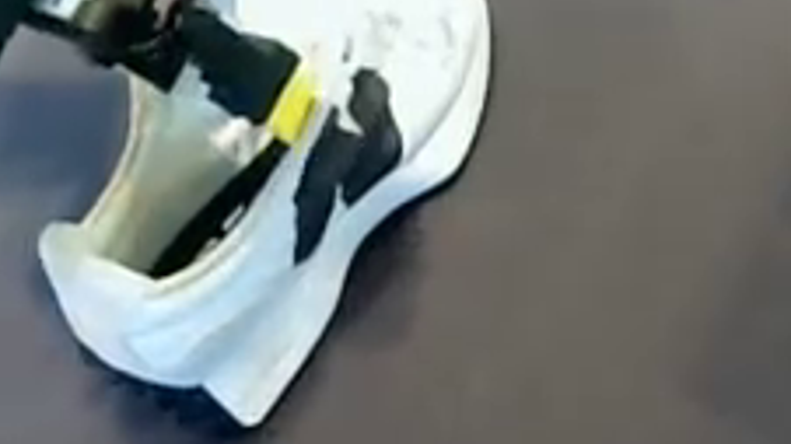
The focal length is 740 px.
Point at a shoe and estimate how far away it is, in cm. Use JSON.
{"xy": [201, 277], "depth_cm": 28.4}
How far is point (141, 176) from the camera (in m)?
0.323
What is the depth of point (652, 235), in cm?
31.0
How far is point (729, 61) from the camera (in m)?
0.335
